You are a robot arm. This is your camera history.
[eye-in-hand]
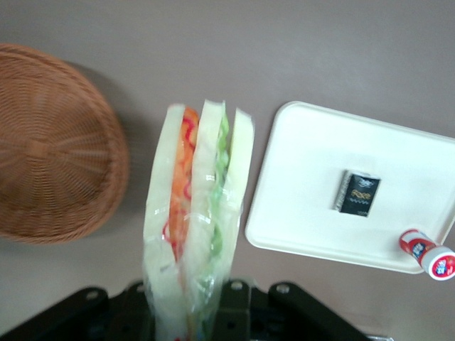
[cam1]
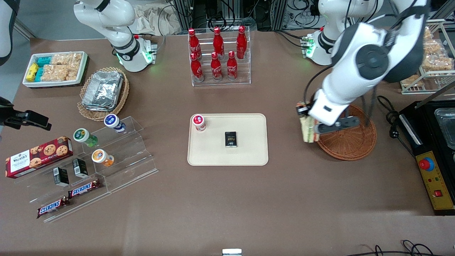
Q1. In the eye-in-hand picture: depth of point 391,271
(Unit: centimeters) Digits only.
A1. 55

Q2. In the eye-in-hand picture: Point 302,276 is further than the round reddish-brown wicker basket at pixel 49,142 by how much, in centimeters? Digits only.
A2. 11

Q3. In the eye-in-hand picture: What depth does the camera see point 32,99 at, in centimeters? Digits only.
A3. 41

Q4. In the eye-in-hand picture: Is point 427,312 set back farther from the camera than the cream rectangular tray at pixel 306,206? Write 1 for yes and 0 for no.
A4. 1

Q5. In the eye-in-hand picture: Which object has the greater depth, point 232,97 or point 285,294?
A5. point 232,97

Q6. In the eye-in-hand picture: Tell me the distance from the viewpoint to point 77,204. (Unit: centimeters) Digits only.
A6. 46

